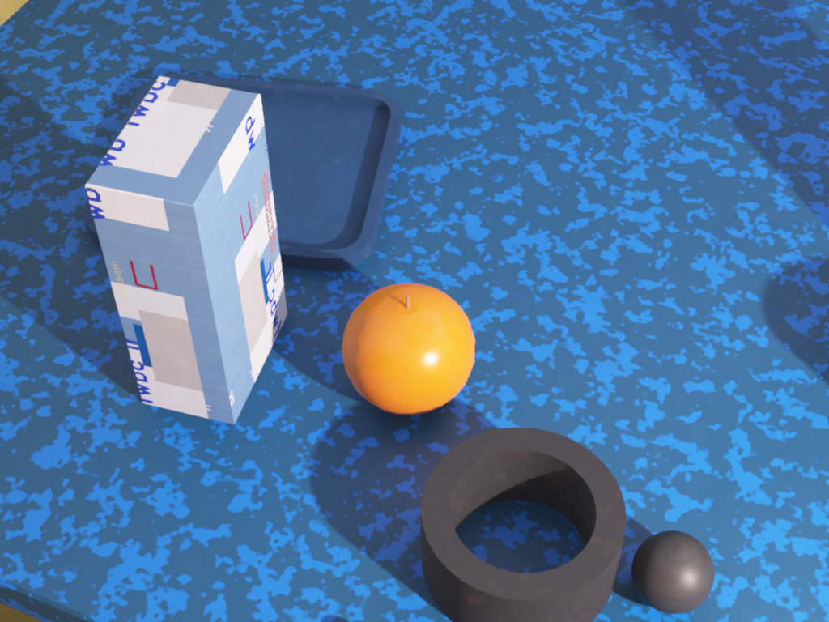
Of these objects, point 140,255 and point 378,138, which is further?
point 378,138

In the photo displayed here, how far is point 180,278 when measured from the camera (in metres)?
0.68

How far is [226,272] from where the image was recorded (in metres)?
0.70

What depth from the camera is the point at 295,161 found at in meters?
0.92

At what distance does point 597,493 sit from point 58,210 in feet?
1.45

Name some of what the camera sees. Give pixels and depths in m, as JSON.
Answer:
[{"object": "ball", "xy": [673, 572], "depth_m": 0.655}]

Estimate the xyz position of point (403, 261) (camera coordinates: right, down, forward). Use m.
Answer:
(-0.007, -0.033, 0.860)

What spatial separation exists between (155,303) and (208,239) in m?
0.06

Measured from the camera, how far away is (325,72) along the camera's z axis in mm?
998

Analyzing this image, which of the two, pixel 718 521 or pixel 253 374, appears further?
pixel 253 374

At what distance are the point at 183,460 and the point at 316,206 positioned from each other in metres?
0.22

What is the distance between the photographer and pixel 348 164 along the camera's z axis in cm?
92.2

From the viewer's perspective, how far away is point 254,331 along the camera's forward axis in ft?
2.53

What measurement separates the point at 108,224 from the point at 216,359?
10.4 cm

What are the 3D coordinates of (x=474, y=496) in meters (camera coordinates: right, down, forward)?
(0.033, 0.103, 0.715)

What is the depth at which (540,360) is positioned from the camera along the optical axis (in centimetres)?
80.1

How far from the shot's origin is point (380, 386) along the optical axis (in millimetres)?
732
